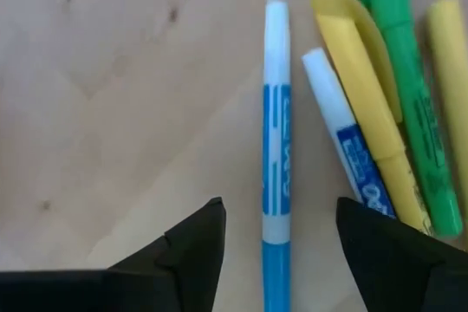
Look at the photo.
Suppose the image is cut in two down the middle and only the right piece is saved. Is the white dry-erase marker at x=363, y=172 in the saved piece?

Yes.

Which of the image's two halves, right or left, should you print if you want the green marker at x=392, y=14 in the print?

Right.

